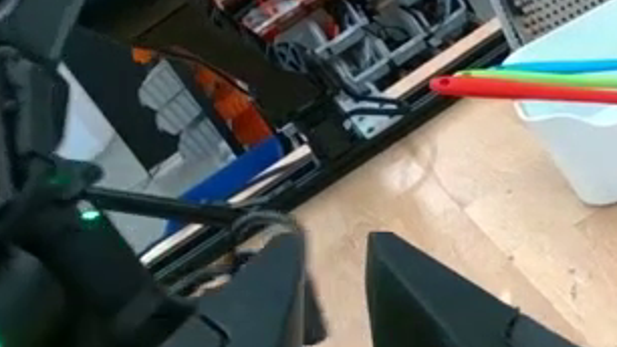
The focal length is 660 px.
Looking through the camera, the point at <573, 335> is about 377 mm away.
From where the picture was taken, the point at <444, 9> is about 2341 mm away.
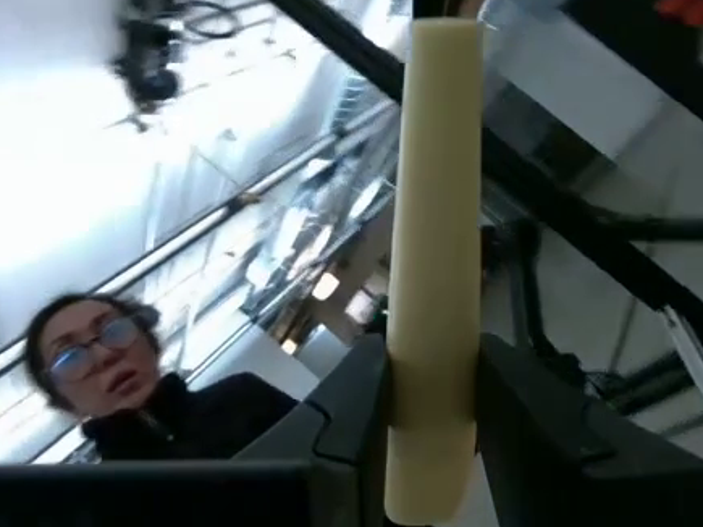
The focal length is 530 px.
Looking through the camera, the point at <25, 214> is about 2721 mm away.
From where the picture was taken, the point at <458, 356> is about 95 mm away.
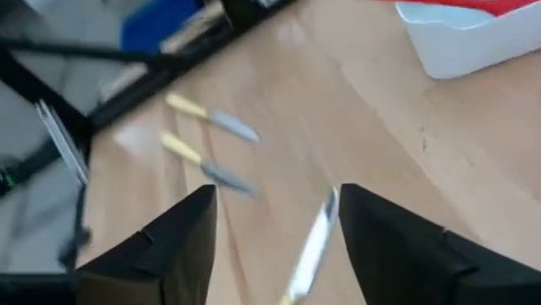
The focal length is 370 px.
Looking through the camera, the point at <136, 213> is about 480 mm away.
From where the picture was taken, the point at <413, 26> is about 337 mm away.
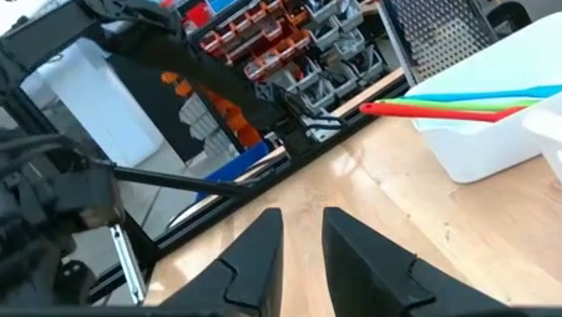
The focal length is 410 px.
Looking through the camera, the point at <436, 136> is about 430 mm away.
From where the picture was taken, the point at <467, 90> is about 498 mm away.
